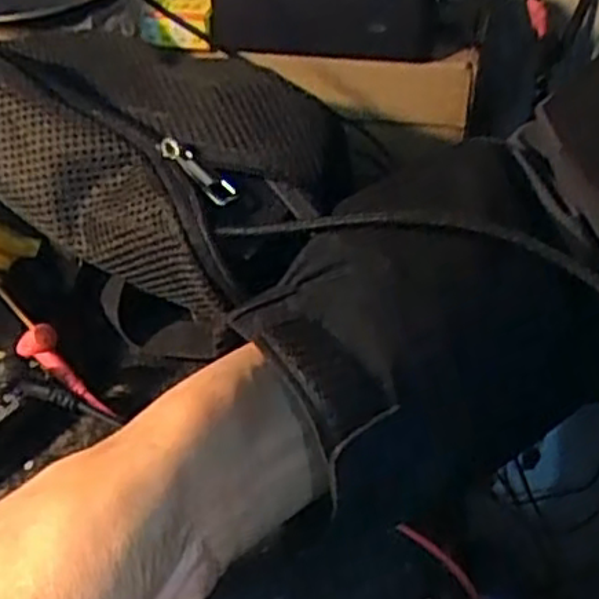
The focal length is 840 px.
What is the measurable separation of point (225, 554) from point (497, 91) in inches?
17.74

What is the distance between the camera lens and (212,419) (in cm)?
24.8

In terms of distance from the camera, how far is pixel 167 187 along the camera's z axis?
33.5 centimetres

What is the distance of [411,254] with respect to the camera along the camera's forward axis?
308mm

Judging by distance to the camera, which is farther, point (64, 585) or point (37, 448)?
point (37, 448)

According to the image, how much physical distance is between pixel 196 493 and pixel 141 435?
0.02 meters

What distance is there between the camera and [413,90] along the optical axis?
49.0 centimetres

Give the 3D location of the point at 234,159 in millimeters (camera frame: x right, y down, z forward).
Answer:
(-27, -59, 349)

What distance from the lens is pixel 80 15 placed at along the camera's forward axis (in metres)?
0.45

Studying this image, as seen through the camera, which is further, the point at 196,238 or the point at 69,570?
the point at 196,238

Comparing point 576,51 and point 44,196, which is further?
point 576,51

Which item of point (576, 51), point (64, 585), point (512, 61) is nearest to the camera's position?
point (64, 585)

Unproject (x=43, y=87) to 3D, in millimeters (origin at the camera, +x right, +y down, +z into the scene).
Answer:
(-113, -94, 366)

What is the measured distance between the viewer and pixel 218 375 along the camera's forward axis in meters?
0.26

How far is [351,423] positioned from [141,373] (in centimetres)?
15.2

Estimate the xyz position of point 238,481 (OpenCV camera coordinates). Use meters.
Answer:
(-0.018, 0.055, 0.253)

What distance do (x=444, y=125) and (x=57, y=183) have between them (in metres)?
0.25

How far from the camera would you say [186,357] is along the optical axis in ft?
1.29

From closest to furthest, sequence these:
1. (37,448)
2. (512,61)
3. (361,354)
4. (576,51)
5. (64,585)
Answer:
(64,585), (361,354), (37,448), (576,51), (512,61)

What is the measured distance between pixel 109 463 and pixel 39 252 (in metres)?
0.21

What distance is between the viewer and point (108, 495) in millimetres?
223

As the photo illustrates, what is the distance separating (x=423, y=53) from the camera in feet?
1.58

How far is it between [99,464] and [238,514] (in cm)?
4.7
